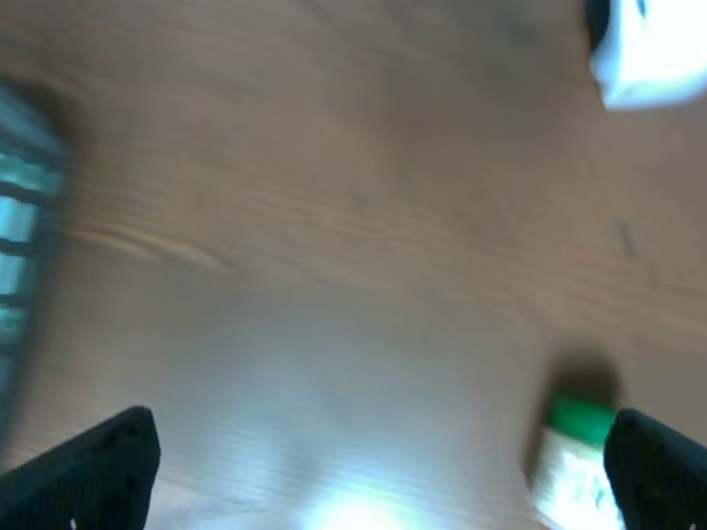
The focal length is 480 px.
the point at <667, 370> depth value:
15.1 inches
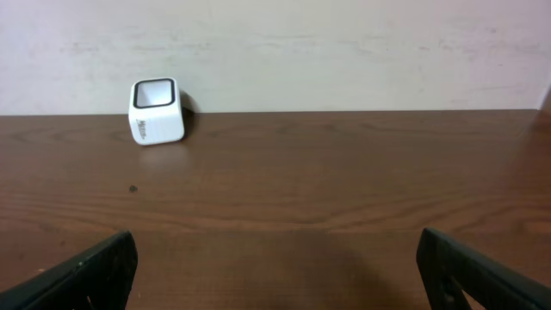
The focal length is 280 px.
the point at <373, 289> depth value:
10.1 inches
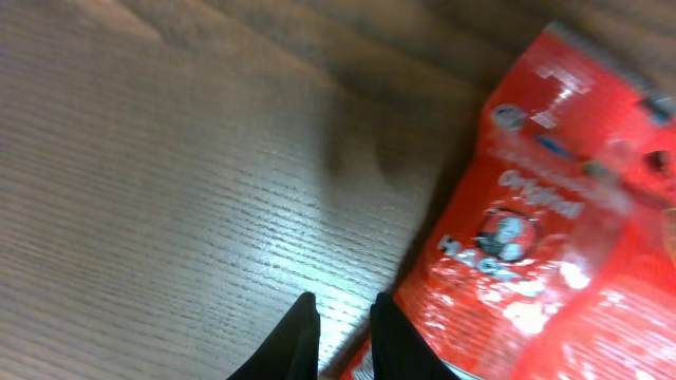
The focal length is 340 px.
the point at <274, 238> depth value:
5.6 inches
